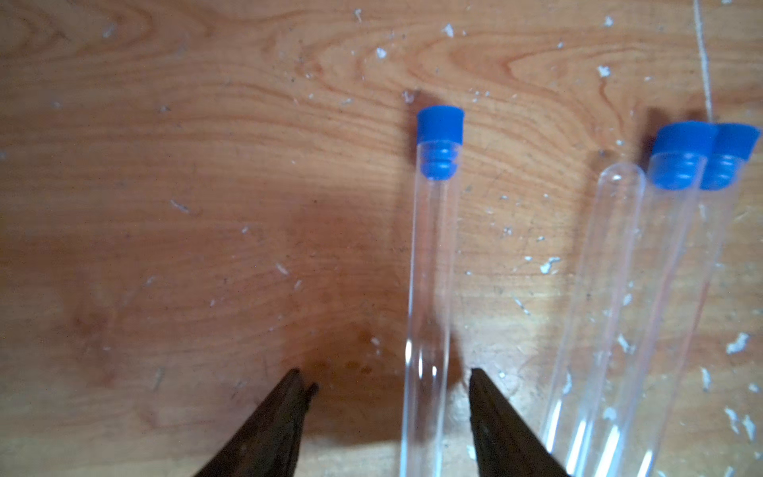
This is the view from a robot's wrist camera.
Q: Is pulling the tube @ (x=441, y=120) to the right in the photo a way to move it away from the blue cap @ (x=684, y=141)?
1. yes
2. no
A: 2.
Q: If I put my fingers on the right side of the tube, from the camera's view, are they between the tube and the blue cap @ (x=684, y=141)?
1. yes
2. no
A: 1.
